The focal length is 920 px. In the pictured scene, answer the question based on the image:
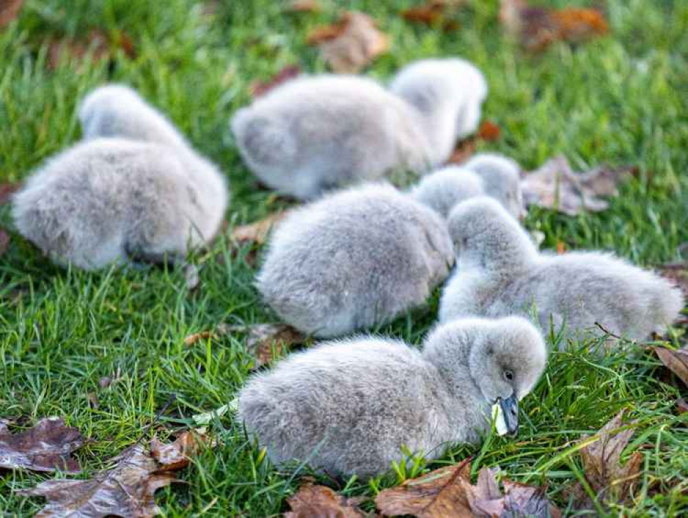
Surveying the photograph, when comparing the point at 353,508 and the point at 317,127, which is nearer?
the point at 353,508

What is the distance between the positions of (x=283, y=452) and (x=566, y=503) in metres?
1.04

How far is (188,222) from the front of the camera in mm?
4855

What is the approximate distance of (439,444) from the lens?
11.3 feet

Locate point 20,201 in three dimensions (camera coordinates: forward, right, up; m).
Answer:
(4.66, -1.64, 0.29)

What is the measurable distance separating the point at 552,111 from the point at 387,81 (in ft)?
4.06

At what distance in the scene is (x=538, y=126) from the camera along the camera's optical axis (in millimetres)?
6070

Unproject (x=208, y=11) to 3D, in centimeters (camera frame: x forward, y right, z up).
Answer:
(710, -105, 191)

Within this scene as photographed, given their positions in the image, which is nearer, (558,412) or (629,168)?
(558,412)

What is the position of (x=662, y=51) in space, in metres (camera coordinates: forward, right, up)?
(6.96, 2.41, 1.57)

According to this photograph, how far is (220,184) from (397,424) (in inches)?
94.4

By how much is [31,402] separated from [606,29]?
5404 millimetres

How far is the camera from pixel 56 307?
428 cm

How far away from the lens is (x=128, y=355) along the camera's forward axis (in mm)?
4137

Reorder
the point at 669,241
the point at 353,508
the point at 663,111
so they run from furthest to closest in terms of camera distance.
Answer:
the point at 663,111 > the point at 669,241 > the point at 353,508

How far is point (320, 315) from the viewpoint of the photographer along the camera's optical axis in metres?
4.26

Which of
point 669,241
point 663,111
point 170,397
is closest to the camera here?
point 170,397

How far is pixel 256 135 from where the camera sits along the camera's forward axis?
219 inches

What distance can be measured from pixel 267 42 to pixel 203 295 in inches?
119

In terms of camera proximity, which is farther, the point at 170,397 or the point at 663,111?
the point at 663,111

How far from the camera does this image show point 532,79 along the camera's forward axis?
269 inches

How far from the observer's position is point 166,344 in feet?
13.8

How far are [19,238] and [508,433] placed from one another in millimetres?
2679
